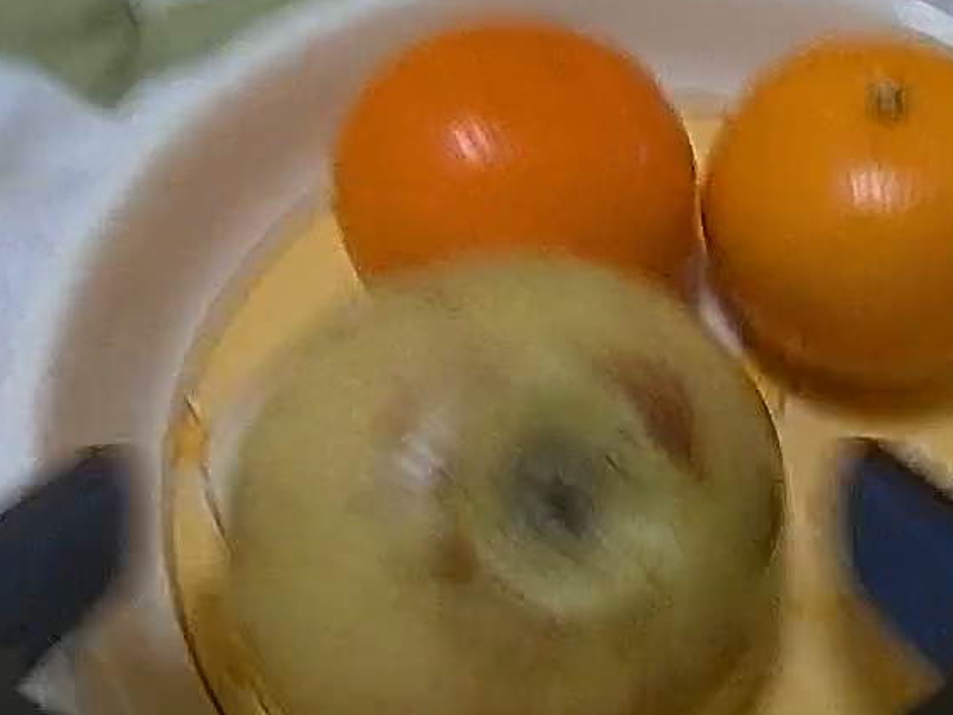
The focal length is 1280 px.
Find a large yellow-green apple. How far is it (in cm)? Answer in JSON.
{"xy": [506, 489], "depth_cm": 12.8}
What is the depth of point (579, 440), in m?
0.132
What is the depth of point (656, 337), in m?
0.144
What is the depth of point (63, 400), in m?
0.178
